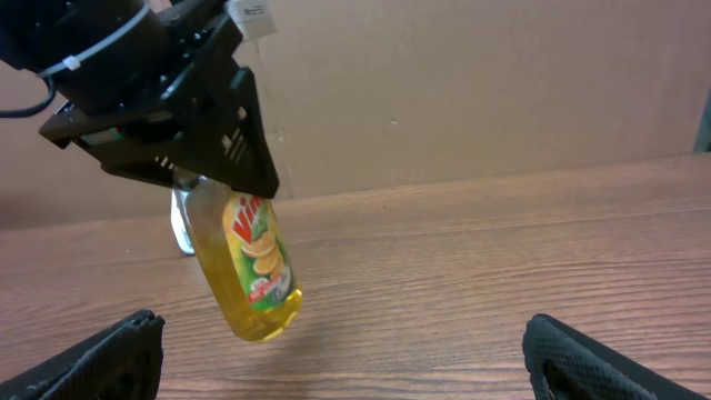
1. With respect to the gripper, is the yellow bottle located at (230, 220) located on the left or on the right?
left
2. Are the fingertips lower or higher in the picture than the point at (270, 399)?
higher
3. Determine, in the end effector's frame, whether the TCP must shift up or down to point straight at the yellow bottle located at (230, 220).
down
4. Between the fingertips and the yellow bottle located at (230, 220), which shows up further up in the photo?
the yellow bottle located at (230, 220)
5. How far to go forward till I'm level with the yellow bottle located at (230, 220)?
11.7 cm
